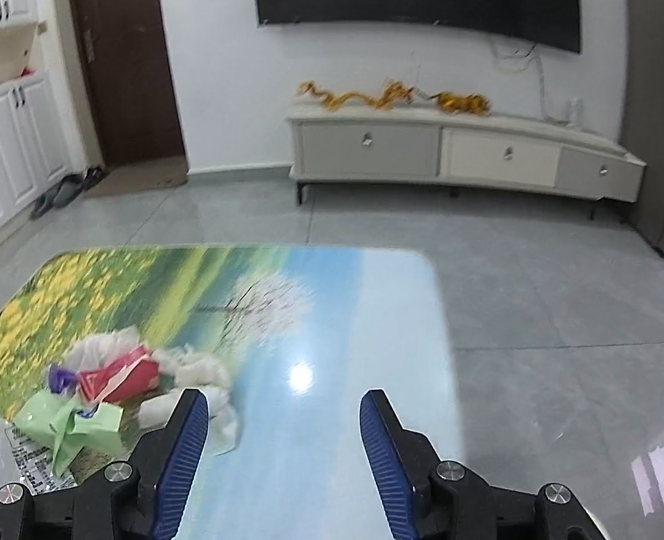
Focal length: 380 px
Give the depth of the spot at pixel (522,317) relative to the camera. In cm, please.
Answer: 107.8 cm
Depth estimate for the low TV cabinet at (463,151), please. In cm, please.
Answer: 153.4 cm
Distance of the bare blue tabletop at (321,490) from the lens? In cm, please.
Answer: 22.8 cm
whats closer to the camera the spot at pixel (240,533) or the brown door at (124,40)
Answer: the spot at pixel (240,533)
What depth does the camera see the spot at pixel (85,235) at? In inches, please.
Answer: 62.2 in
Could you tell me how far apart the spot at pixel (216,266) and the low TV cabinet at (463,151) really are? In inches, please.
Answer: 54.9 in
